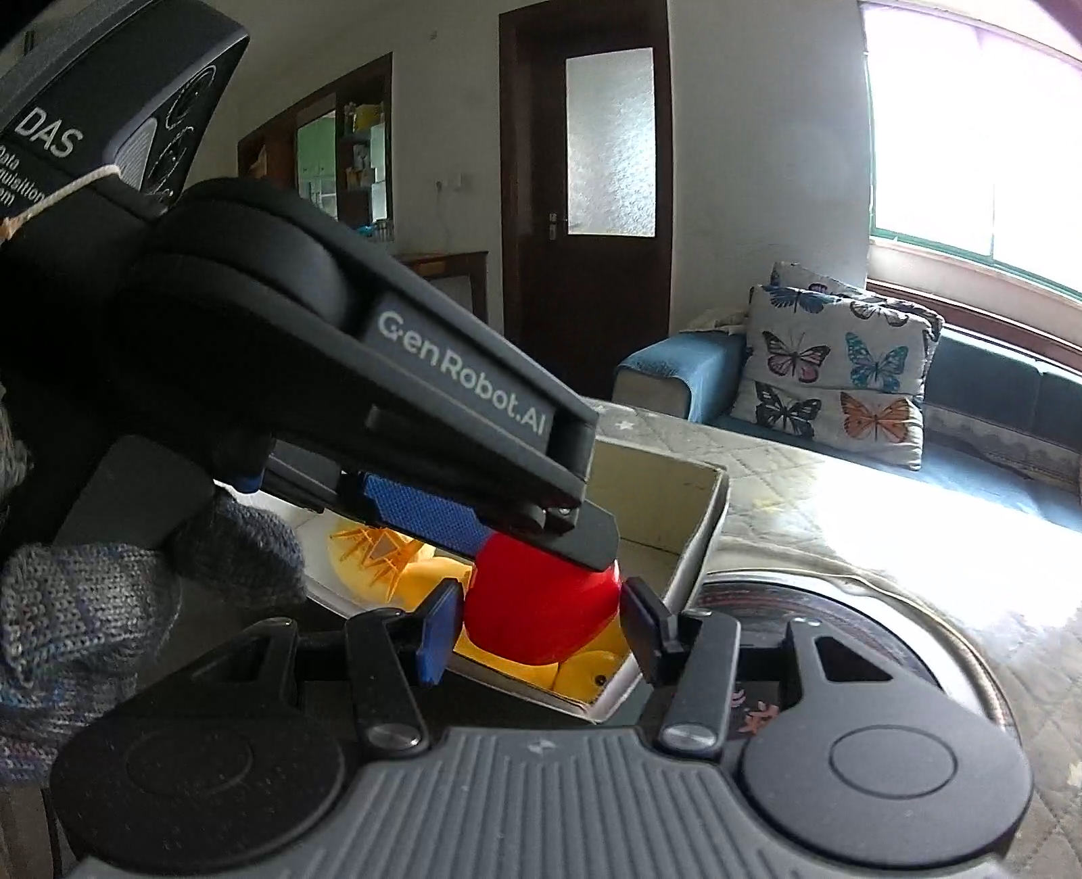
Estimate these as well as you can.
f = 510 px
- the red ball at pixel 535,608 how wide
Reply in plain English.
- A gripper closing on the red ball at pixel 535,608 needs an opening of about 3.9 cm.
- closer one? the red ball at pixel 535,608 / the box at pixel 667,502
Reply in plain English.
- Checking the red ball at pixel 535,608 against the box at pixel 667,502, the one with less depth is the red ball.
